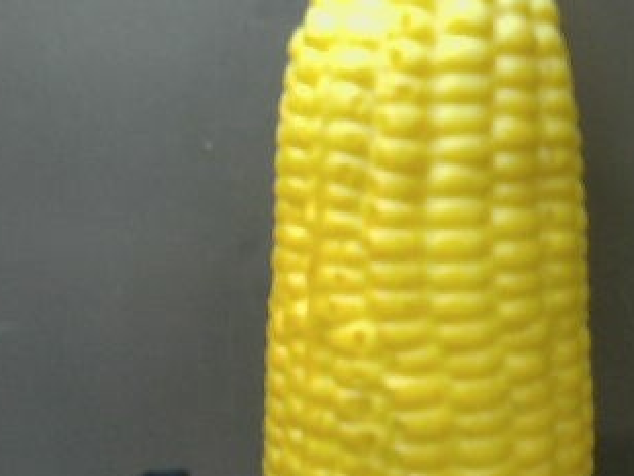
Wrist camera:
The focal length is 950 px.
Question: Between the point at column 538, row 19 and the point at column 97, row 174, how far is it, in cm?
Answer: Close to 9.8 cm.

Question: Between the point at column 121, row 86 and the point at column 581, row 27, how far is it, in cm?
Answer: Close to 8.3 cm.

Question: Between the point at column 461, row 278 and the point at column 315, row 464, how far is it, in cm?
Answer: Close to 3.3 cm.

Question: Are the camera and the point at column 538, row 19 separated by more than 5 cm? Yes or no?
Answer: Yes.

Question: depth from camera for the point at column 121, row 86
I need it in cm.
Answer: 17.4 cm.

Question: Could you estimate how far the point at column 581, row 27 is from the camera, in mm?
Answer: It's roughly 139 mm from the lens.

